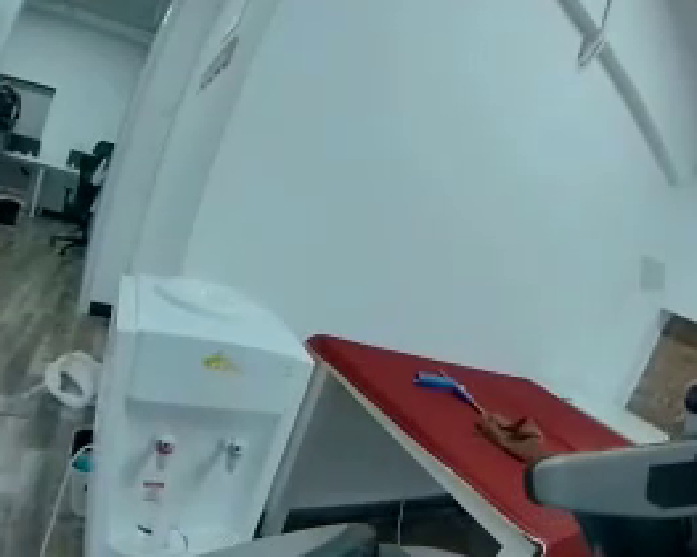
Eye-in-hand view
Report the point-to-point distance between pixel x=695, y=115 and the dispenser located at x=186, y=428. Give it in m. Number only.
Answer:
2.79
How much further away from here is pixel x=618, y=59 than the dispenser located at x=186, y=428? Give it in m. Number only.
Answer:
0.84
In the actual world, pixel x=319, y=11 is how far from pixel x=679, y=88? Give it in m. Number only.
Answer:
1.94
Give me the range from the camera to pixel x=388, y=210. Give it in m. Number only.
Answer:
1.11
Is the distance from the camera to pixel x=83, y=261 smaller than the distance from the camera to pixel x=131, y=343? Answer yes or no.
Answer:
no
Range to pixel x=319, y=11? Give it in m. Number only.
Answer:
0.91
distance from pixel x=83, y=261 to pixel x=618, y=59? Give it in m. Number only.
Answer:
4.14
